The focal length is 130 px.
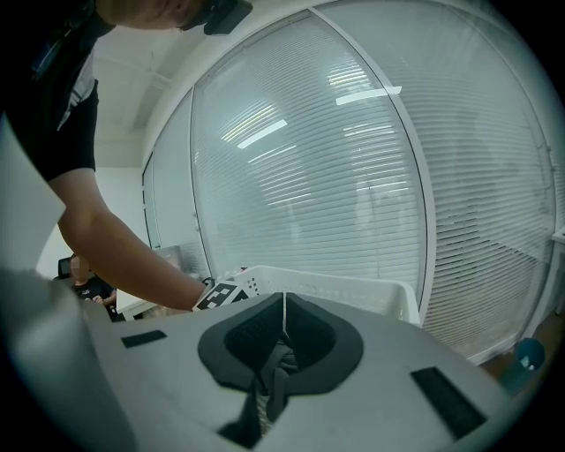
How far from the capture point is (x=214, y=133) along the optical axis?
2.058 feet

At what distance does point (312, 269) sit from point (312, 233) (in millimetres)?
143

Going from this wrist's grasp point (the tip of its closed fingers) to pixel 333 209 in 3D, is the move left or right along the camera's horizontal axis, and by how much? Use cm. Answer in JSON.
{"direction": "right", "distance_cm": 17.1}

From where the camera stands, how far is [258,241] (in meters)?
0.59

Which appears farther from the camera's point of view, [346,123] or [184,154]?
[184,154]

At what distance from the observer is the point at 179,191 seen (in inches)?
33.40

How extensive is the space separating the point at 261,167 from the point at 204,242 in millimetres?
600

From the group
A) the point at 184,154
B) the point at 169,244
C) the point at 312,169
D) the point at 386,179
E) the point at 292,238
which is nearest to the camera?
the point at 386,179

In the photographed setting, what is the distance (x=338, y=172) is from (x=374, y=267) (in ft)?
1.13

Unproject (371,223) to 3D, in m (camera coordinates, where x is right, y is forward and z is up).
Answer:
(0.277, 0.381, 0.006)

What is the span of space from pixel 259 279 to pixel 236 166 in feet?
1.70

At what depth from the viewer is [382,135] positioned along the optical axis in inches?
12.40

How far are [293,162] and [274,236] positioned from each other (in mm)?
297

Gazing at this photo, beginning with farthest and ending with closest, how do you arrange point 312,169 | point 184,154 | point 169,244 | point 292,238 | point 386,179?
point 169,244 → point 184,154 → point 292,238 → point 312,169 → point 386,179

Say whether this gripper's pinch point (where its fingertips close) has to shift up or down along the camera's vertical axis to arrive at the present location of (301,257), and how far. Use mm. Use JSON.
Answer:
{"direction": "down", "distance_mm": 71}

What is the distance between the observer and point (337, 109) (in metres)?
0.36

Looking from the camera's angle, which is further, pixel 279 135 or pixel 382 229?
pixel 279 135

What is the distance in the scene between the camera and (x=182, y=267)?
794mm

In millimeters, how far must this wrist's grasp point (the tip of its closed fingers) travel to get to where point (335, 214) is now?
379

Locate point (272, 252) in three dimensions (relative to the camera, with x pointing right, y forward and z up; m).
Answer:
(-0.052, 0.564, -0.114)

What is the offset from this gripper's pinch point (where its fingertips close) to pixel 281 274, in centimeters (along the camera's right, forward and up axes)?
(-0.1, 21.4, -6.8)

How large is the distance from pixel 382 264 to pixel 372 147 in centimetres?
38.1

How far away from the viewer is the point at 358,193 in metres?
0.38

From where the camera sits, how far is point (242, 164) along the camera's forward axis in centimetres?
56.9

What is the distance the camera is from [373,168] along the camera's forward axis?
0.35 metres

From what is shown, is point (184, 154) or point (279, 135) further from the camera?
point (184, 154)

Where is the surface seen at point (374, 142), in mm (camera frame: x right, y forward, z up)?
(285, 332, 262)
